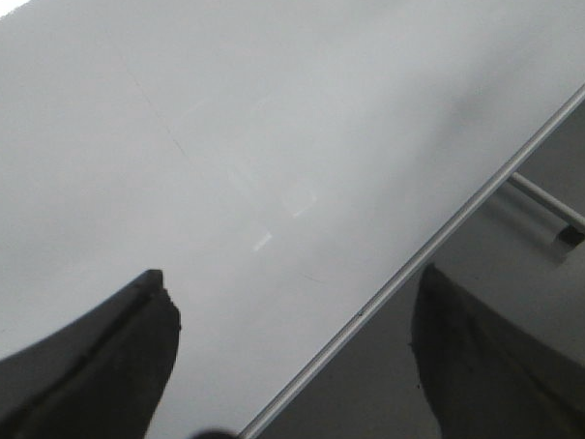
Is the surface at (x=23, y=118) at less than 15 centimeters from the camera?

No.

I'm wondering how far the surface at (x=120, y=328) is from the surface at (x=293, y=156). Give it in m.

0.296 meters.

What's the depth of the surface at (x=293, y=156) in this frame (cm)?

37.5 centimeters.

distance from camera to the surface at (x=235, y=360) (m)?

0.405 meters.

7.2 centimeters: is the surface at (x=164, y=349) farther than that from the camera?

Yes.

